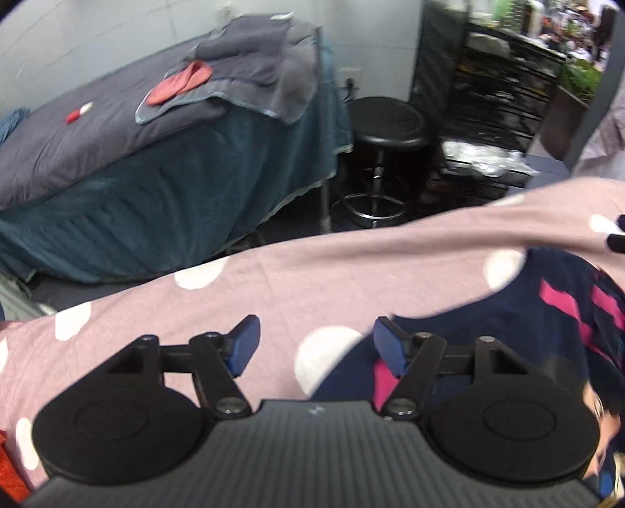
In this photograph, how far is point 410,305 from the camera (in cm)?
25.9

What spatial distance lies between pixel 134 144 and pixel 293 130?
0.35m

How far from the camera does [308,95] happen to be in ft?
1.77

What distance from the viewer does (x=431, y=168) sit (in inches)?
33.67

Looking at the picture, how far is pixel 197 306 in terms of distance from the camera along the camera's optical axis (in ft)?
0.91

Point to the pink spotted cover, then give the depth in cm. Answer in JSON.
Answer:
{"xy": [273, 289], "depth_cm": 28.3}

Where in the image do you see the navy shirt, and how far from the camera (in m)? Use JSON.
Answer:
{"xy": [508, 320], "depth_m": 0.224}

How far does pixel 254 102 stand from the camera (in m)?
0.48

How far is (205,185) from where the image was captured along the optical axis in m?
0.62

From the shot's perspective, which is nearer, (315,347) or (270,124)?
(315,347)

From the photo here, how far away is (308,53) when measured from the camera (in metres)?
0.51

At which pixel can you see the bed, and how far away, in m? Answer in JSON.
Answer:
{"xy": [136, 164], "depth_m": 0.553}

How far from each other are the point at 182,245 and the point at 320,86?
1.793 feet

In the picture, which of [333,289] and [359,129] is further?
[359,129]

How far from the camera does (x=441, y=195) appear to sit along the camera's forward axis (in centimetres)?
89.4

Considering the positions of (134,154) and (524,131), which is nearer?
(134,154)

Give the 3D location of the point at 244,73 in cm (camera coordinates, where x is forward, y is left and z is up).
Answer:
(46.3, 13.2, 33.8)

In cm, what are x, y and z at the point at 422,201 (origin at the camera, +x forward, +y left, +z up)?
(94.5, -37.3, 17.4)

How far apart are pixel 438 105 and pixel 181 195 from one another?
801 millimetres

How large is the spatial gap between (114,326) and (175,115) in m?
0.40
